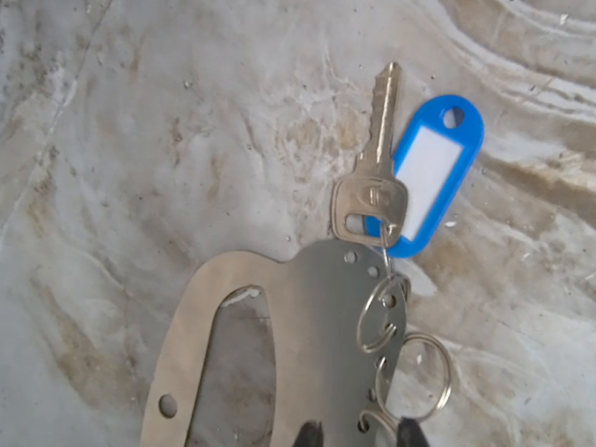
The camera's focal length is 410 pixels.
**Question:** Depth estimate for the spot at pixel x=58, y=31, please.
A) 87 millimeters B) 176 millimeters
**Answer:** B)

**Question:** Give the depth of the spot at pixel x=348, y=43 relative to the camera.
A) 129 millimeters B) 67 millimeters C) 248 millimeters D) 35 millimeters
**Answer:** A)

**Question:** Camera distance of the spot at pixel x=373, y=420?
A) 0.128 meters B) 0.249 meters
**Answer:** A)

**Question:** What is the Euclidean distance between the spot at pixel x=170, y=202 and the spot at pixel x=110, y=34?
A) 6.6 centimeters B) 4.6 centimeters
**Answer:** A)

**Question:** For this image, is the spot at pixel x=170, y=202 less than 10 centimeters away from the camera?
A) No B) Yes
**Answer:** A)

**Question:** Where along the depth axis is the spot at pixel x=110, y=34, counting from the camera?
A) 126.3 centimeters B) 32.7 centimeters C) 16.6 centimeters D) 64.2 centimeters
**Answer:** C)

